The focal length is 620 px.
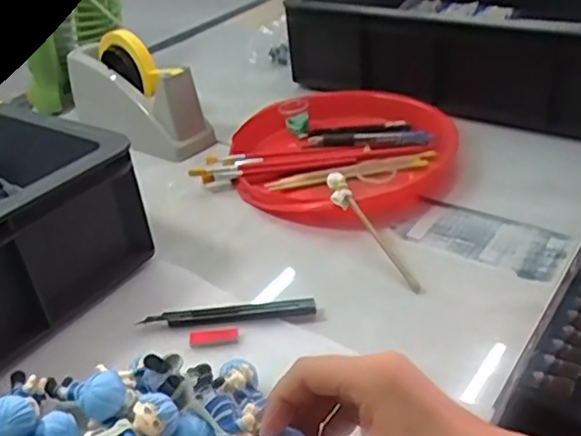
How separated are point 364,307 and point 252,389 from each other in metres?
0.133

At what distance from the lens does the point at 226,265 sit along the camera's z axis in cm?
56.6

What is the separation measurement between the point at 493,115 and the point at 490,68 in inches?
2.34

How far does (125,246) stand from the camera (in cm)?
56.1

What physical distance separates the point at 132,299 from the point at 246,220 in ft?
0.484

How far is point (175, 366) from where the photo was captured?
0.407 meters

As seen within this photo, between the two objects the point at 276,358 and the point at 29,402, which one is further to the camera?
the point at 276,358

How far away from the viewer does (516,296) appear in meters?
0.491

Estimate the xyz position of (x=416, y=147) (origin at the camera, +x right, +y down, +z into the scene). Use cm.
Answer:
(14.5, -8.1, 71.0)

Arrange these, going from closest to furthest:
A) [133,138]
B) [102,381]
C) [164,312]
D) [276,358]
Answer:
[102,381] → [276,358] → [164,312] → [133,138]

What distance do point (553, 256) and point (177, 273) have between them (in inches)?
13.03

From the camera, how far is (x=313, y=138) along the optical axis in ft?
2.359

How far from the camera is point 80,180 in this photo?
0.493m

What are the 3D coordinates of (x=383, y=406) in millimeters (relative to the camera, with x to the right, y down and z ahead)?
(43, 86, 283)

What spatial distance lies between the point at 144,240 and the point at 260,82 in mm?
521

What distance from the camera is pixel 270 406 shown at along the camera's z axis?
1.009ft

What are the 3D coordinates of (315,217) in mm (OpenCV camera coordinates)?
(24, 0, 600)

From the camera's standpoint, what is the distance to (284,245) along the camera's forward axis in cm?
57.7

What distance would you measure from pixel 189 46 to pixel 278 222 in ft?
1.725

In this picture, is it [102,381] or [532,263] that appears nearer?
[102,381]

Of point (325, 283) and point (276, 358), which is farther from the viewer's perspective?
point (325, 283)

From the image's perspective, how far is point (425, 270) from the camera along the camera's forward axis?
20.67 inches

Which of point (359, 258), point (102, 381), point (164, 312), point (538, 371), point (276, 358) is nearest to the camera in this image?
point (102, 381)
